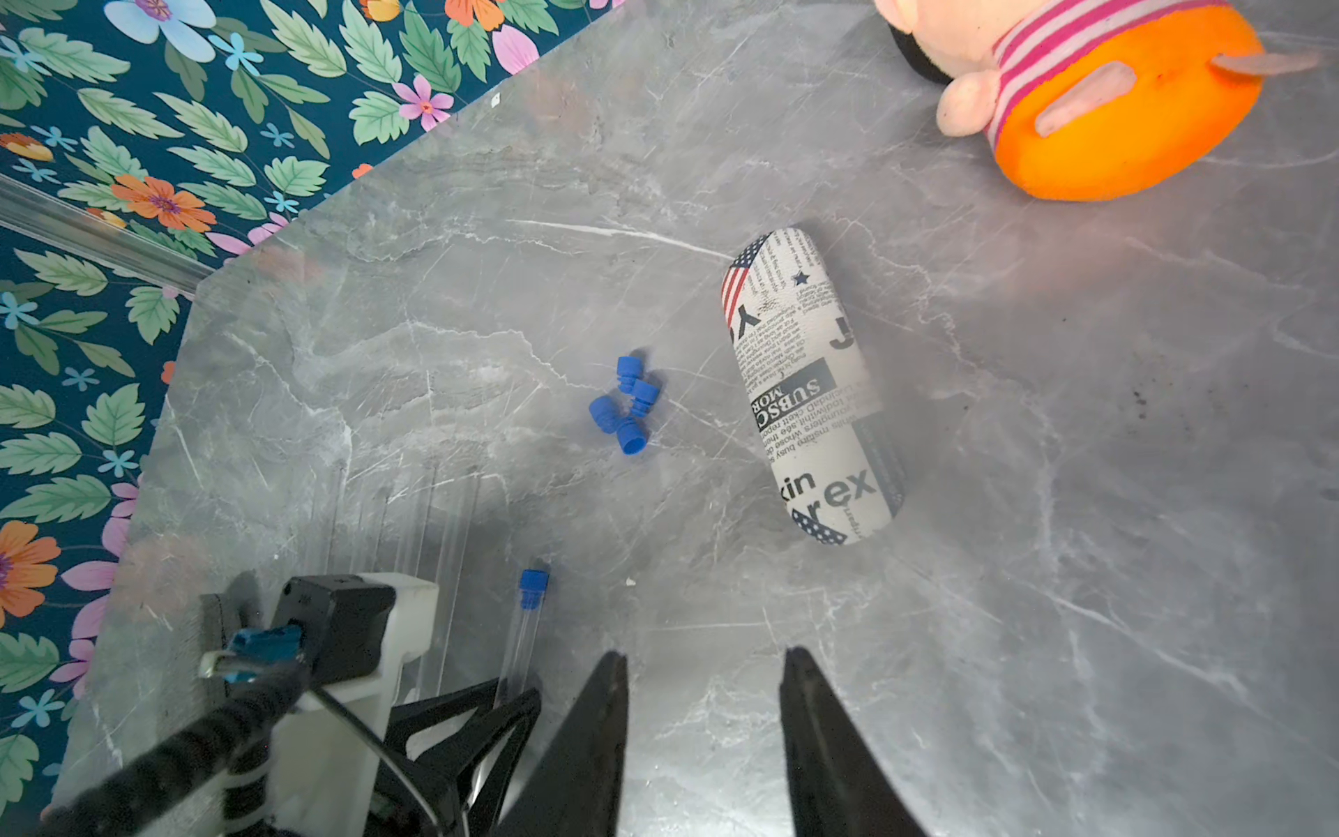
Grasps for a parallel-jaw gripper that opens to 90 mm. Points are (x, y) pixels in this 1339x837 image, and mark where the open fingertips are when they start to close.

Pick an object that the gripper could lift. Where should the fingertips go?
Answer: [[600, 446], [653, 358]]

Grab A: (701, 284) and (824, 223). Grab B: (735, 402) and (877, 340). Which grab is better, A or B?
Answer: B

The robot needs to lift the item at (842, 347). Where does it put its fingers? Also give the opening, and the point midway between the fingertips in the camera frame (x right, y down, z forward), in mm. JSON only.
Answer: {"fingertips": [[738, 412], [882, 349]], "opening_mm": 79, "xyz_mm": [62, -13, 247]}

